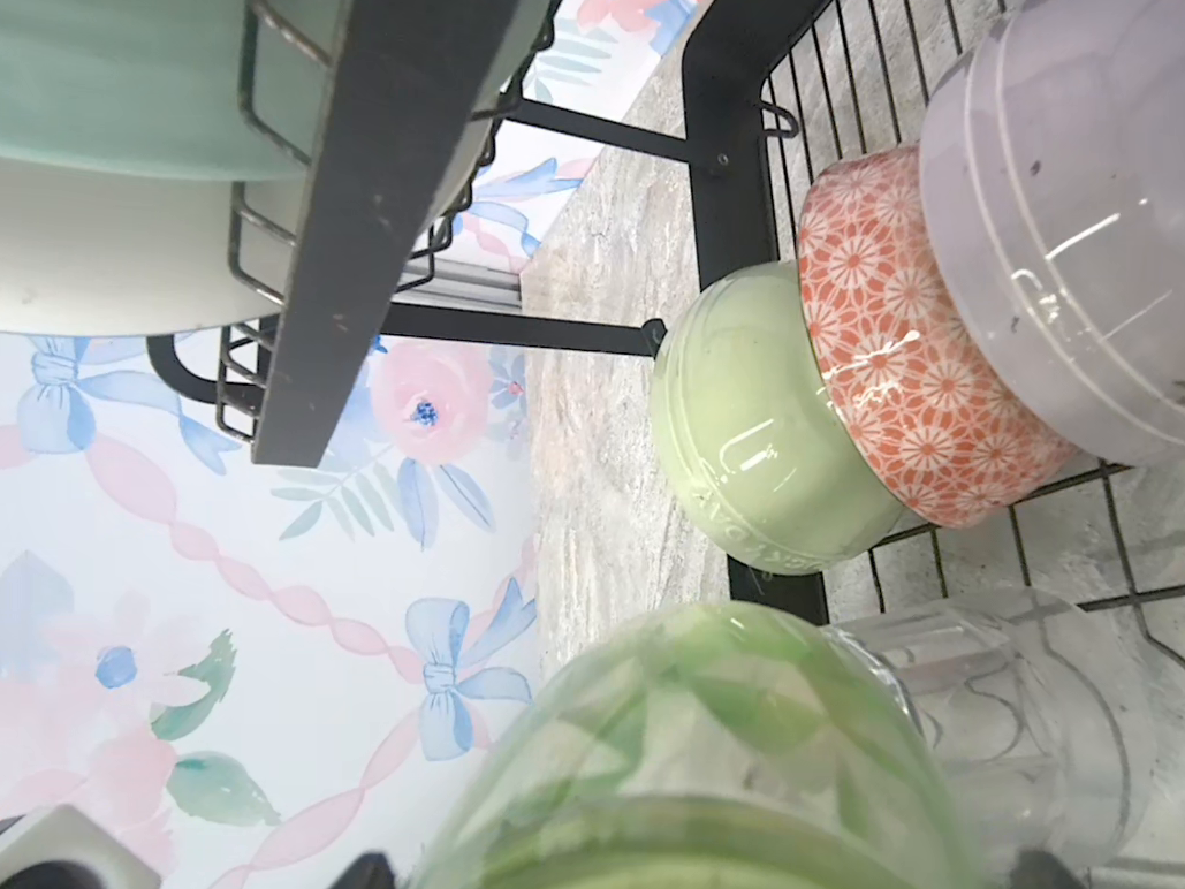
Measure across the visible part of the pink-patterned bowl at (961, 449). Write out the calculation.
Actual size ~ 10.4 cm
Opposite edges: (821, 173), (997, 509)
Apparent size = sqrt((997 - 821)**2 + (509 - 173)**2) = 379 px
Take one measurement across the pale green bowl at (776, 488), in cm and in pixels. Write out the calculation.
Actual size ~ 10.1 cm
Opposite edges: (698, 301), (819, 570)
Apparent size = sqrt((819 - 698)**2 + (570 - 301)**2) = 295 px
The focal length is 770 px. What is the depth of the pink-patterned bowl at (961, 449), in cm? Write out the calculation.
Distance = focal length * actual size / apparent size = 770 * 10.4 / 379 = 21.1 cm
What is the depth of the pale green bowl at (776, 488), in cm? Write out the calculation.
Distance = focal length * actual size / apparent size = 770 * 10.1 / 295 = 26.4 cm
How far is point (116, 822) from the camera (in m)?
0.581
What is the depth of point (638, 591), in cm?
55.9
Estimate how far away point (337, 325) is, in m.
0.156
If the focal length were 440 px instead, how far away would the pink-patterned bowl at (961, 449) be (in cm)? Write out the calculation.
Distance = focal length * actual size / apparent size = 440 * 10.4 / 379 = 12.1 cm
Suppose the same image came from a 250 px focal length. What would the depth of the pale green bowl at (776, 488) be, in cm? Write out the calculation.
Distance = focal length * actual size / apparent size = 250 * 10.1 / 295 = 8.6 cm
